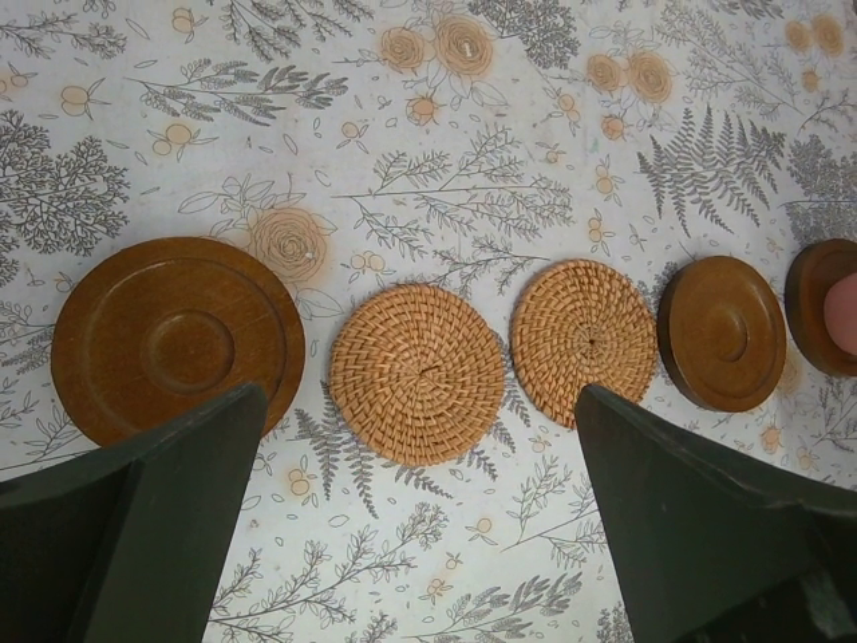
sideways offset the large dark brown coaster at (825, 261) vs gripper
30.9 centimetres right
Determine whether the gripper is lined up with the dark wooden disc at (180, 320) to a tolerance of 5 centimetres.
no
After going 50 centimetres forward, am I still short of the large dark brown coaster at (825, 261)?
no
